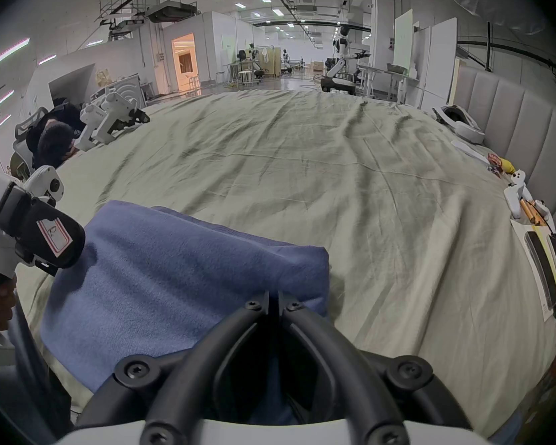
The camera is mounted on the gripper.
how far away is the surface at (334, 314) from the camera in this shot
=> 122 millimetres
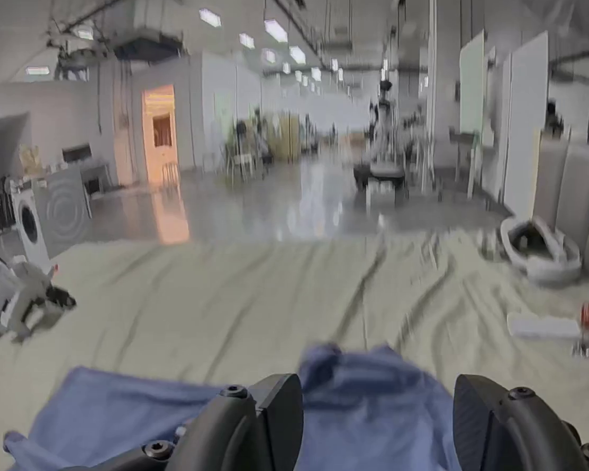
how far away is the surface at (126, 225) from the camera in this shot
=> 3813 millimetres
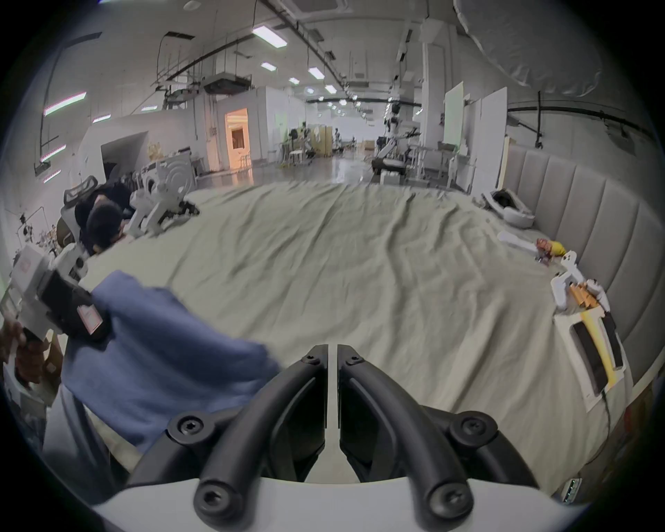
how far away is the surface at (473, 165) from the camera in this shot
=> 2453 millimetres
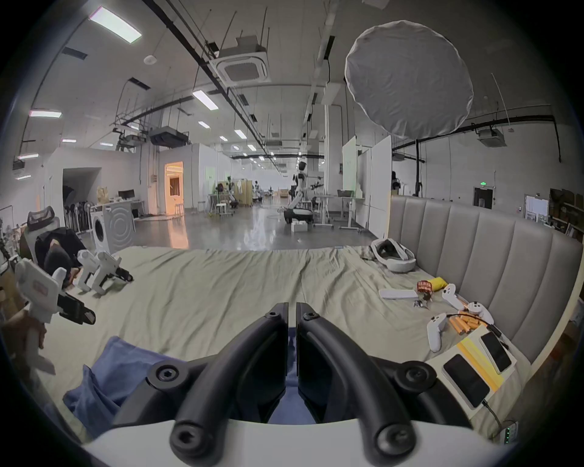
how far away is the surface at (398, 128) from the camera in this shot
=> 878 millimetres
